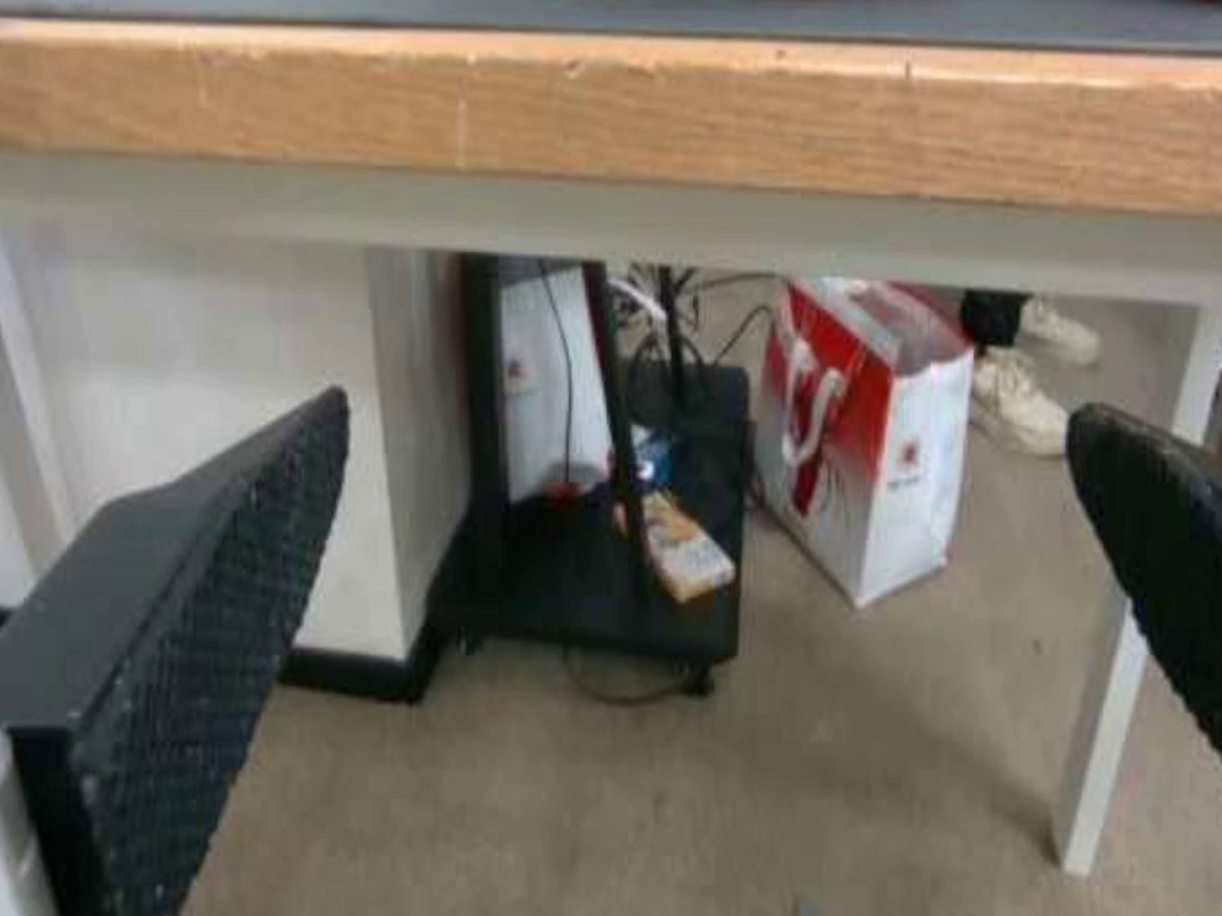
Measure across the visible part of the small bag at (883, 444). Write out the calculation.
Real size ≈ 35.1 cm
Endpoints: (756, 432), (964, 453)
Size in the image = sqrt((964 - 756)^2 + (453 - 432)^2) = 209 px
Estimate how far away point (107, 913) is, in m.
0.068
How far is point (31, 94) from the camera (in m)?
0.226
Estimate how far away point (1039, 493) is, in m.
1.565
